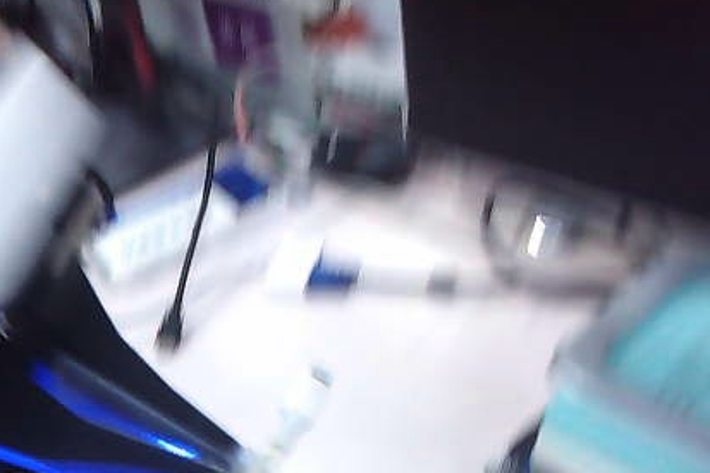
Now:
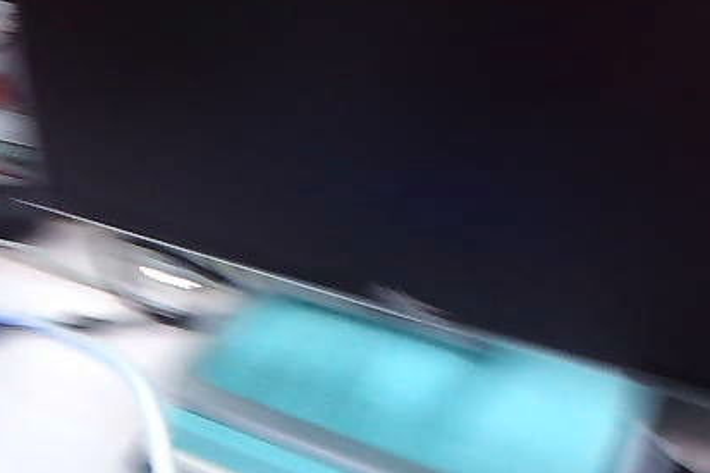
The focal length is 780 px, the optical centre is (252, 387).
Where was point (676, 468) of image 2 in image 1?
out of view
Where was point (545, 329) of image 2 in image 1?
out of view
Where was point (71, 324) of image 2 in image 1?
[439, 285]
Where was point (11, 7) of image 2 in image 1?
out of view
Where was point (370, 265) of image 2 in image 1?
out of view
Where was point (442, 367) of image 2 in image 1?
out of view
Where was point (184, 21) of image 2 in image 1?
out of view
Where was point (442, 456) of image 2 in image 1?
out of view
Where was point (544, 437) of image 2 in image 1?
out of view
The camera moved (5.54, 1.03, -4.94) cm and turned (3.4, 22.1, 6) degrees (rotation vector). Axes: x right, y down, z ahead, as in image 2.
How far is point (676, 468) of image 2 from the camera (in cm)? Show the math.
Same point in image 1: out of view, so can't triangulate
Depth by eye ≈ 54.8 cm
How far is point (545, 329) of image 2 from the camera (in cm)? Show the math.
Same point in image 1: out of view, so can't triangulate
Depth by eye ≈ 37.9 cm
